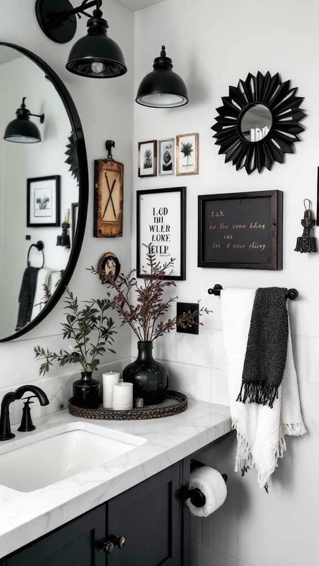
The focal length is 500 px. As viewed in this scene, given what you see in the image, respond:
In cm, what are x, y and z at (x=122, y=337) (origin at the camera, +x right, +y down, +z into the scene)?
(-16, 24, 219)

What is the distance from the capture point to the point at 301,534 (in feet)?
5.86

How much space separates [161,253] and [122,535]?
1.10 m

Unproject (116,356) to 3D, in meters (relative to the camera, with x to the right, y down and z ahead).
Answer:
(-0.19, 0.32, 2.16)

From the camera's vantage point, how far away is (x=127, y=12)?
214 cm

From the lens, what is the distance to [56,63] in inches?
71.9

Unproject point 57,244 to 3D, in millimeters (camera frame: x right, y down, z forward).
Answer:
(-366, -138, 1801)

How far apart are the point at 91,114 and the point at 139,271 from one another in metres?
0.67

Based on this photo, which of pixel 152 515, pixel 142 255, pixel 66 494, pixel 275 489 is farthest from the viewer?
pixel 142 255

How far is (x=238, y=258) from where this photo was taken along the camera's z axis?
1887 millimetres

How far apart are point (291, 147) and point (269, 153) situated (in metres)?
0.08

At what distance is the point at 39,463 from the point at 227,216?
1.09 metres

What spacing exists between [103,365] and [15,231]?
716 millimetres

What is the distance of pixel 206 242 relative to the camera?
6.47 ft

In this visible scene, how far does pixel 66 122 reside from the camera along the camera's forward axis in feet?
6.02

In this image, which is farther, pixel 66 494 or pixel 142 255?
pixel 142 255

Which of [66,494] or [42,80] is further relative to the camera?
[42,80]

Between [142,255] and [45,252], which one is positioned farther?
[142,255]

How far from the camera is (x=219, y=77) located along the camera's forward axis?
194cm

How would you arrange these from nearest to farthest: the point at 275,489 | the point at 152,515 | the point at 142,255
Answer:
1. the point at 152,515
2. the point at 275,489
3. the point at 142,255

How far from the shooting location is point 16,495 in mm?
1201

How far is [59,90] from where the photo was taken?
179cm

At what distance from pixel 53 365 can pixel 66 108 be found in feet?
3.09
